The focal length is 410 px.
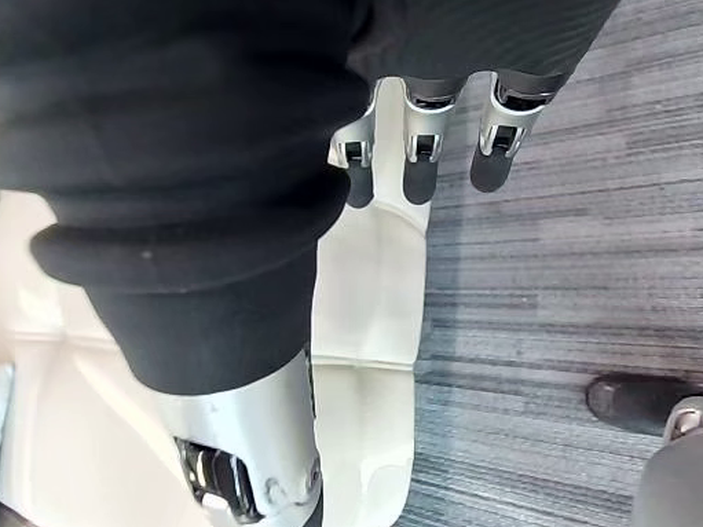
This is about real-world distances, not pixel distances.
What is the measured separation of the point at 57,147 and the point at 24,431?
0.52m

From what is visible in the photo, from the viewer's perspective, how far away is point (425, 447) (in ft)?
2.09

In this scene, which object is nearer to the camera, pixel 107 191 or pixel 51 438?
pixel 107 191

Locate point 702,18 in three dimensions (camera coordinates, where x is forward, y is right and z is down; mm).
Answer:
(543, 461, -322)

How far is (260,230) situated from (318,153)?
0.01 meters

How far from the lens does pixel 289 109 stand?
0.175ft

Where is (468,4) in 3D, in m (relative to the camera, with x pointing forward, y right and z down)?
(0.063, 0.017, -0.038)

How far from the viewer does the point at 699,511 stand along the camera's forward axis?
15.0 cm

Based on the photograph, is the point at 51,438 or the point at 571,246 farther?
the point at 571,246

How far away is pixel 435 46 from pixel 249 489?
8.7cm

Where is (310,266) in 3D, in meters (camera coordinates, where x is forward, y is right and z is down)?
(0.074, -0.007, 0.001)

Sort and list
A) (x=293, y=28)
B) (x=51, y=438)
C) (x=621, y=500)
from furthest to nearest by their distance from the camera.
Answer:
(x=621, y=500) > (x=51, y=438) > (x=293, y=28)

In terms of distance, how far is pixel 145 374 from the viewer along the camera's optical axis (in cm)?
6.9

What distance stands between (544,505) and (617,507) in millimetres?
87

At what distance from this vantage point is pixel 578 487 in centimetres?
53.0

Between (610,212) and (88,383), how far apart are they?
64.6cm

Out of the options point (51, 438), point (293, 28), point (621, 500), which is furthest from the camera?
point (621, 500)

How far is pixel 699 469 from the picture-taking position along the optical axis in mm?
164

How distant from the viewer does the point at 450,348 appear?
641 mm

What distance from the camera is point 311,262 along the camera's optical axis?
74 mm

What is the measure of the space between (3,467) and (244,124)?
574 millimetres

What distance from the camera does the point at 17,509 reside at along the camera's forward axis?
0.41 m

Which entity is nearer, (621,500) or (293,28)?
(293,28)
